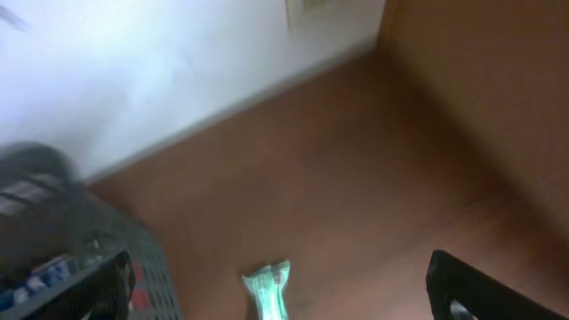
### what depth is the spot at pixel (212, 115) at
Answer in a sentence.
Along the camera's viewing axis, the spot at pixel (212, 115) is 0.629 m out.

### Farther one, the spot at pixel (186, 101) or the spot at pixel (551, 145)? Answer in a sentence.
Looking at the spot at pixel (186, 101) and the spot at pixel (551, 145), the one further back is the spot at pixel (186, 101).

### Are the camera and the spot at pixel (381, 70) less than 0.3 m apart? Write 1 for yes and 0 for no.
0

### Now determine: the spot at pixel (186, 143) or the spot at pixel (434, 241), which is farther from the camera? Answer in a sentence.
Depth comparison of the spot at pixel (186, 143) and the spot at pixel (434, 241): the farther is the spot at pixel (186, 143).

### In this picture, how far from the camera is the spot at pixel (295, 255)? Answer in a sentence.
Judging by eye, the spot at pixel (295, 255) is 0.498 m from the camera.

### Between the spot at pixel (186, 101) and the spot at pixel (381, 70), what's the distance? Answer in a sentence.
The 3D distance between the spot at pixel (186, 101) and the spot at pixel (381, 70) comes to 0.420 m.

